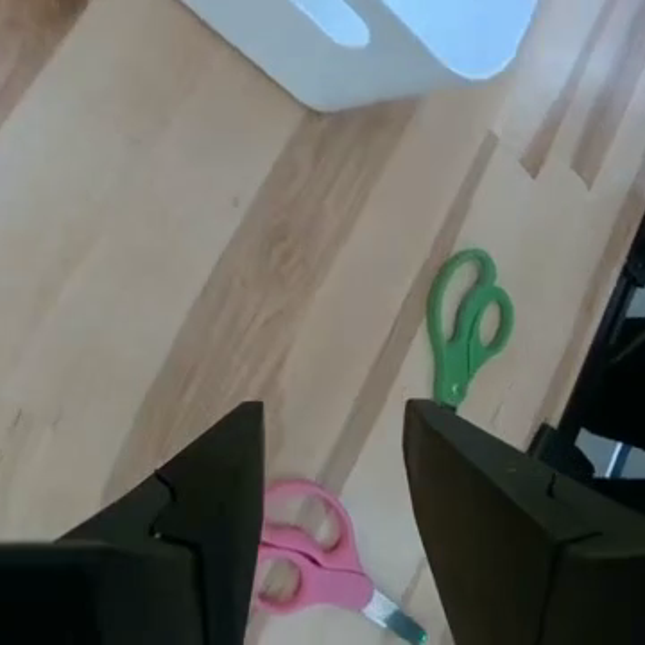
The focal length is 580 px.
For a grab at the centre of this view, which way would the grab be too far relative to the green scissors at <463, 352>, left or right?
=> left
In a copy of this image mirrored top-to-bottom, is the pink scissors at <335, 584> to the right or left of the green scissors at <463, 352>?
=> left
